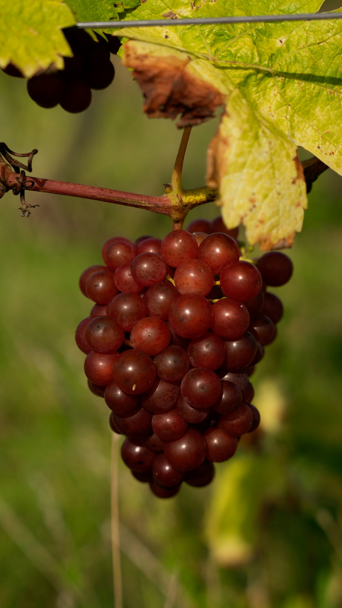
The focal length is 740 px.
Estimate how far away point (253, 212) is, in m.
0.244
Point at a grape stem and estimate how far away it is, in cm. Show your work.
Pixel: (180, 163)
Endpoints: (174, 193), (186, 126)
Apparent size = sqrt((186 - 174)^2 + (193 - 126)^2) = 68 px
True size: about 2.5 cm
Distance = focal length * true size / apparent size = 740 * 2.5 / 68 = 27.2 cm
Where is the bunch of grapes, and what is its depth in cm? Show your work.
Pixel: (178, 346)
Endpoints: (163, 497), (192, 222)
Apparent size = sqrt((192 - 163)^2 + (497 - 222)^2) = 277 px
True size: about 10.3 cm
Distance = focal length * true size / apparent size = 740 * 10.3 / 277 = 27.5 cm
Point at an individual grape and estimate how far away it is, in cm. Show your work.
Pixel: (190, 315)
Endpoints: (181, 337), (199, 295)
Apparent size = sqrt((199 - 181)^2 + (337 - 295)^2) = 46 px
True size: about 1.6 cm
Distance = focal length * true size / apparent size = 740 * 1.6 / 46 = 25.7 cm
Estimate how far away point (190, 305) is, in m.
0.257
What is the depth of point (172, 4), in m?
0.269
